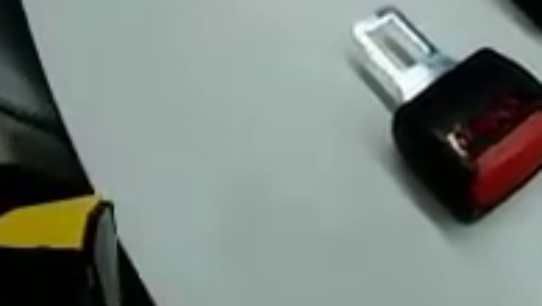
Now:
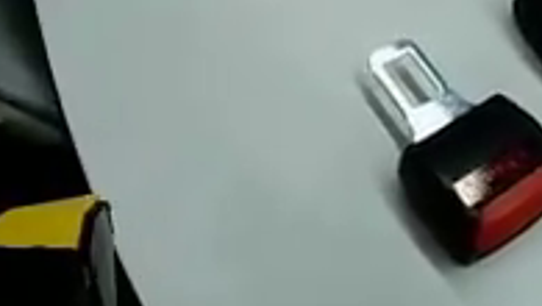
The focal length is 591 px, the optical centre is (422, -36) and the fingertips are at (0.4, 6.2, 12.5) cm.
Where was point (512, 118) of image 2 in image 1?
[501, 69]
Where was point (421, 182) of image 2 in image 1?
[415, 141]
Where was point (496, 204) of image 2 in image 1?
[491, 154]
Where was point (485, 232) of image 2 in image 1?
[483, 184]
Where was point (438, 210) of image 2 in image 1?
[434, 167]
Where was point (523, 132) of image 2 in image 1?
[513, 82]
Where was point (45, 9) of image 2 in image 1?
[35, 18]
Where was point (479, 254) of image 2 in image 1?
[481, 209]
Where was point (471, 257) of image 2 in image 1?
[473, 213]
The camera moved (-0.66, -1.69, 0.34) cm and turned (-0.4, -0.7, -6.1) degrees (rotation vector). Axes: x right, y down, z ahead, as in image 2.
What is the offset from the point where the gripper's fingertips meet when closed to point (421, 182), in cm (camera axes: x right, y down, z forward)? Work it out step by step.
Same point in image 1: (415, 141)
Lens distortion: too large to triangulate
Depth by eye ≈ 19.2 cm
Right of the camera ≈ -0.1 cm
Down from the camera ≈ 7.4 cm
From the fingertips = (right, down, depth) − fingertips = (-0.1, 7.4, 19.2) − (0.4, 6.2, 12.5) = (-0.5, 1.2, 6.7) cm
Is that point where the fingertips would close? no
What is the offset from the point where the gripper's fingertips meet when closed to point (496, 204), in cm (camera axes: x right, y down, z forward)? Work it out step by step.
Same point in image 1: (491, 154)
Lens distortion: too large to triangulate
Depth by eye ≈ 18.5 cm
Right of the camera ≈ 2.4 cm
Down from the camera ≈ 8.0 cm
From the fingertips = (right, down, depth) − fingertips = (2.4, 8.0, 18.5) − (0.4, 6.2, 12.5) = (2.0, 1.8, 6.0) cm
Is that point where the fingertips would close? no
